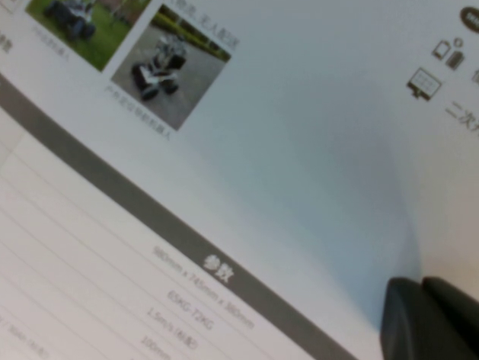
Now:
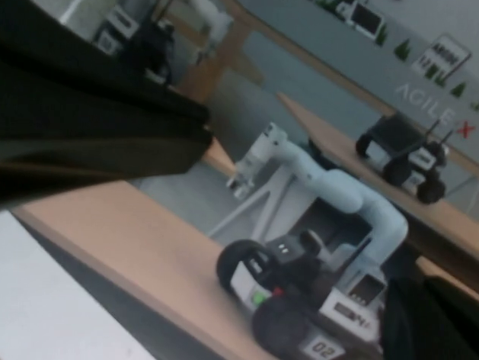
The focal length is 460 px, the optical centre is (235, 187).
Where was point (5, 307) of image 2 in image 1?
out of view
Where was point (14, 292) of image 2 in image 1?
out of view
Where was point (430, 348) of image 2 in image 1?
on the gripper
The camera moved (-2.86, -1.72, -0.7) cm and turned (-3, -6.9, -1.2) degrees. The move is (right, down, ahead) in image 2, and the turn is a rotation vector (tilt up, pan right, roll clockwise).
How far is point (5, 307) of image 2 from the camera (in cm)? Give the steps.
In image 1: out of view, so can't triangulate
Depth by eye ≈ 18.1 cm
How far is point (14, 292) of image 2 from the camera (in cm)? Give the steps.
In image 1: out of view, so can't triangulate
Depth by eye ≈ 18.1 cm
